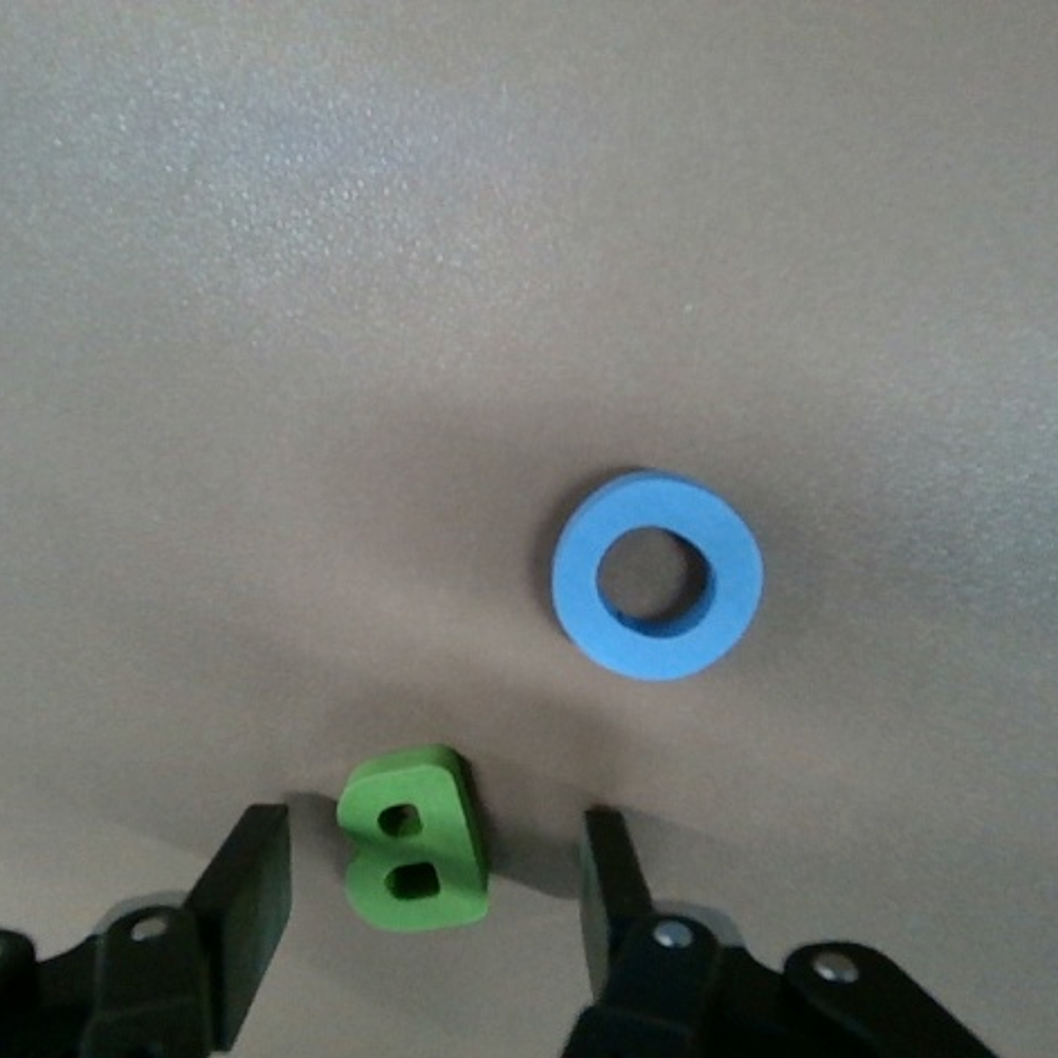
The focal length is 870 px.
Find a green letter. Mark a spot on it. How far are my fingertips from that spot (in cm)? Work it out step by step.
Where the fingertips would meet: pixel (433, 877), depth ~ 16.4 cm
Green letter: pixel (414, 841), depth ~ 15.2 cm
Ahead = object depth - fingertip depth = 15.2 - 16.4 = -1.2 cm
Right of the fingertips ~ -0.3 cm
Down from the fingertips ~ -1.1 cm
Total distance = sqrt(ahead**2 + right**2 + down**2) = sqrt((-1.2)**2 + (-0.3)**2 + (-1.1)**2) = 1.7 cm
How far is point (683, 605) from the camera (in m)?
0.145
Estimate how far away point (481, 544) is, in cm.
14.6
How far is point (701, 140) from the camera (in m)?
0.129
